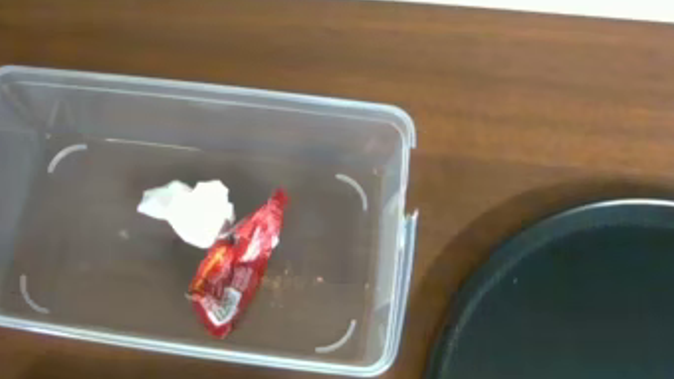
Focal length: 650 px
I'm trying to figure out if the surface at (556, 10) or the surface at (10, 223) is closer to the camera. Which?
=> It looks like the surface at (10, 223) is nearer.
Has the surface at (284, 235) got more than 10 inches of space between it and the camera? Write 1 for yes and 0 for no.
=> 1
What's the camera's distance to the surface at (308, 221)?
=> Approximately 20.8 inches.
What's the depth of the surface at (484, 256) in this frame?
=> The surface at (484, 256) sits about 20.8 inches away.
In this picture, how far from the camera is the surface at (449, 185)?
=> Its depth is about 21.6 inches.
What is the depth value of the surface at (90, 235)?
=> Somewhere near 20.2 inches.
